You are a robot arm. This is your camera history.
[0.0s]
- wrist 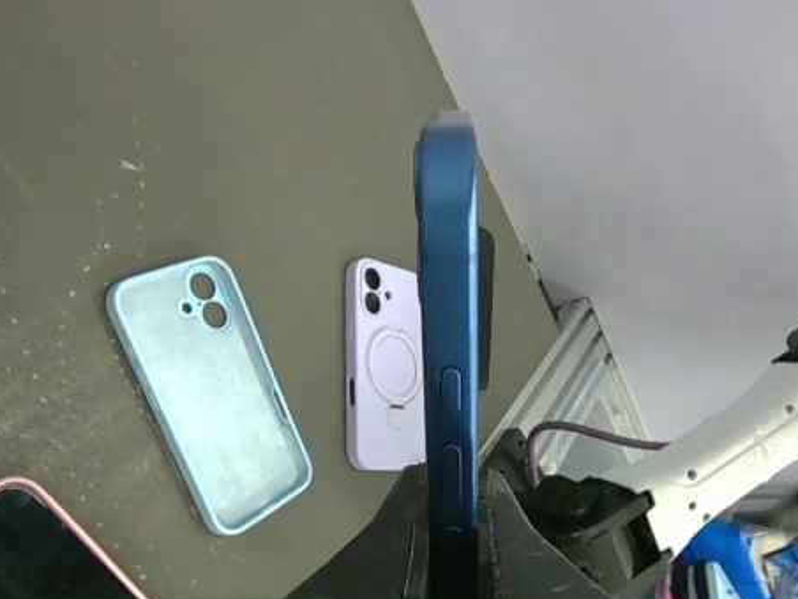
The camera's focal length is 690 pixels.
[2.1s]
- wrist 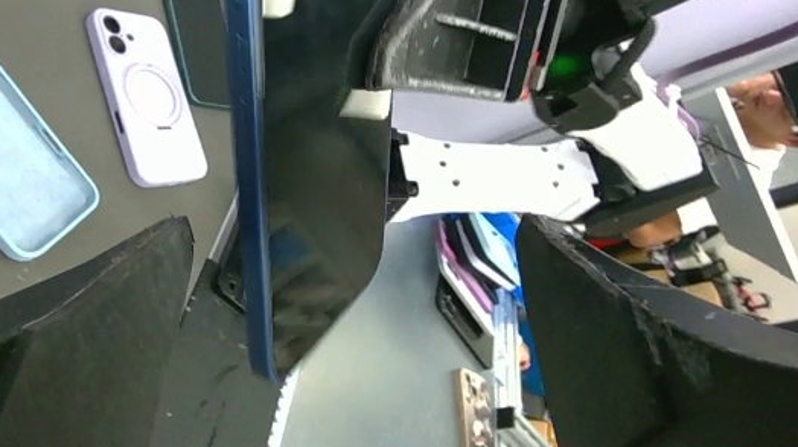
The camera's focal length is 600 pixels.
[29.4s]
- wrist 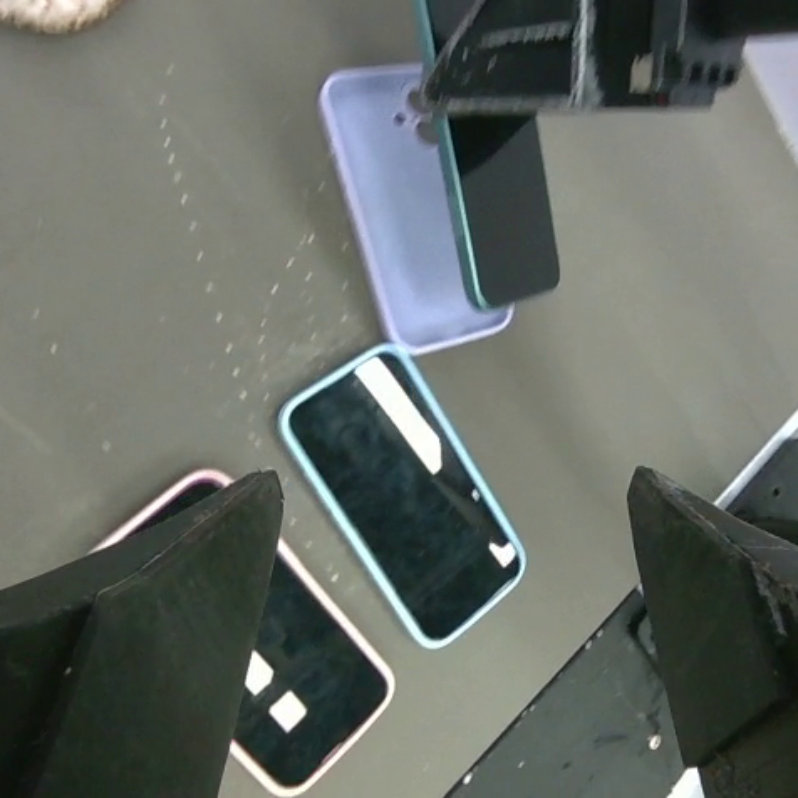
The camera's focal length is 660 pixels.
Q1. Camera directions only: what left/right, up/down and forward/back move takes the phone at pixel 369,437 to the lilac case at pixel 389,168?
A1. Right by 0.3 inches / up by 5.7 inches / forward by 0.9 inches

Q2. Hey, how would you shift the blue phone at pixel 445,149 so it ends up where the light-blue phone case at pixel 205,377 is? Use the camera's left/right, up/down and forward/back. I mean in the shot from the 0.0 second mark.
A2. Left by 5.5 inches / down by 0.8 inches / forward by 12.1 inches

